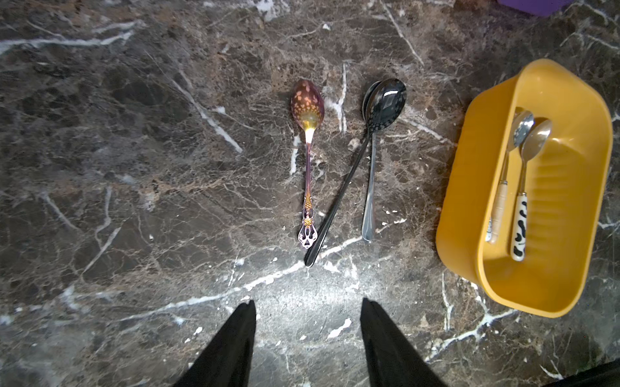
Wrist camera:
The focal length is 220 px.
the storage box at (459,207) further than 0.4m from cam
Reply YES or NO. NO
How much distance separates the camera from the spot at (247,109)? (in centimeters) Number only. 21.6
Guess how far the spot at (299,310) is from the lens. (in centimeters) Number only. 23.1
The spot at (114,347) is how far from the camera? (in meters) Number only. 0.189
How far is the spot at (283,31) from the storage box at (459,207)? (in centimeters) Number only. 25.9
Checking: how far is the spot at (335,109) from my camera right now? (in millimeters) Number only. 240
